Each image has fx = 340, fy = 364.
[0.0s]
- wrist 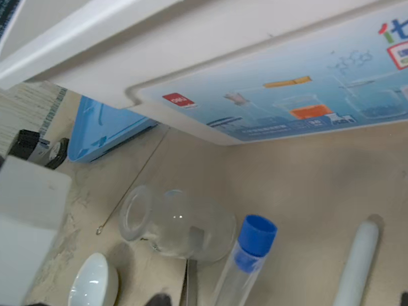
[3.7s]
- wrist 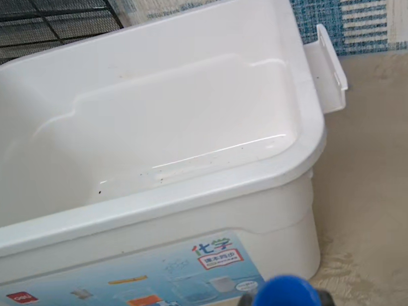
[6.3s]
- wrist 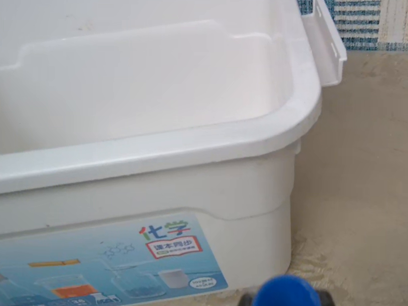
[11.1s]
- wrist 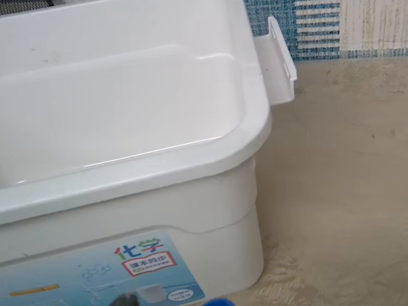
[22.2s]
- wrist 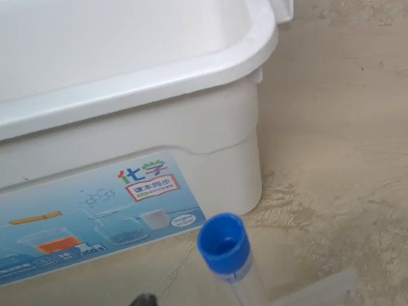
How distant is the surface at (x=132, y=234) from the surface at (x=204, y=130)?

4.7 inches

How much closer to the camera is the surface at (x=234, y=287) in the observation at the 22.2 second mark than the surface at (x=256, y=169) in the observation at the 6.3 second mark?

1.6 inches

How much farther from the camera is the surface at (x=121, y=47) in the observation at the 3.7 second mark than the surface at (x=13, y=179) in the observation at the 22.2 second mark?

6.9 inches

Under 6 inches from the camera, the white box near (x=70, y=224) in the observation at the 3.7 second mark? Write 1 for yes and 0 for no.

0

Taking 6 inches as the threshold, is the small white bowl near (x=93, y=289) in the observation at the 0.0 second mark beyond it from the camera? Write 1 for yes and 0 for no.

1

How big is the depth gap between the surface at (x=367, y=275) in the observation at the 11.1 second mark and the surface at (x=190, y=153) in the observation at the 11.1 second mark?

4.1 inches

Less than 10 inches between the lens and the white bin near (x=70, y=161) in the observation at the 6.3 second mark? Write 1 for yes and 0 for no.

1

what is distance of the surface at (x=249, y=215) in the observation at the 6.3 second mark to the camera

7.5 inches

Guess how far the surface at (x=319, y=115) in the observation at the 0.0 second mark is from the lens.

7.9 inches

